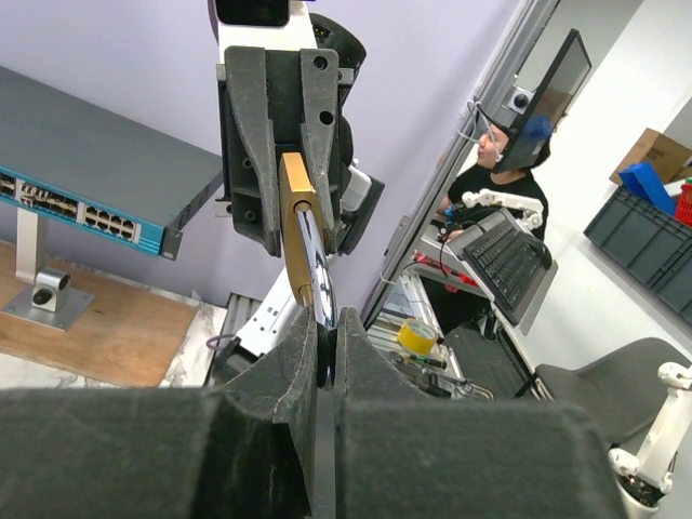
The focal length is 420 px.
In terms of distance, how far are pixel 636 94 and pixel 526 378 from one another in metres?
1.90

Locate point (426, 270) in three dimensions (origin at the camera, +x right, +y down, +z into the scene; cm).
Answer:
(26.7, 2.1, 145.6)

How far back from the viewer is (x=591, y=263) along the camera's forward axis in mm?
2542

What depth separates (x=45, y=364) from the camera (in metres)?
0.63

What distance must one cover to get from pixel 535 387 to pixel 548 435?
250.2 centimetres

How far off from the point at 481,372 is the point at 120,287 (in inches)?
89.82

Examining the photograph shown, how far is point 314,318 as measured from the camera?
0.13 m

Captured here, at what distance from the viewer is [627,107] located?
261.6 cm

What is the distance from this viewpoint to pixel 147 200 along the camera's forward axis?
525mm

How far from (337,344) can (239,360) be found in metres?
0.53

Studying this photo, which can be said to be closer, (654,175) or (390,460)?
(390,460)

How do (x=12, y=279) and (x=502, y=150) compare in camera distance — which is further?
(x=12, y=279)

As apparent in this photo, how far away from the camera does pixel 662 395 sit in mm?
1855

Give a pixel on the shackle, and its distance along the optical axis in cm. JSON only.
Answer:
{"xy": [318, 276], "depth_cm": 14.1}

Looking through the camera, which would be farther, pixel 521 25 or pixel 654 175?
pixel 654 175

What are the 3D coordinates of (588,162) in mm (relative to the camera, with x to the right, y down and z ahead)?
(1587, -675, 2778)

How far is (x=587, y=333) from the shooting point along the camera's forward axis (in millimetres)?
2425

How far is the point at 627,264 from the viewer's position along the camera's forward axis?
2275mm
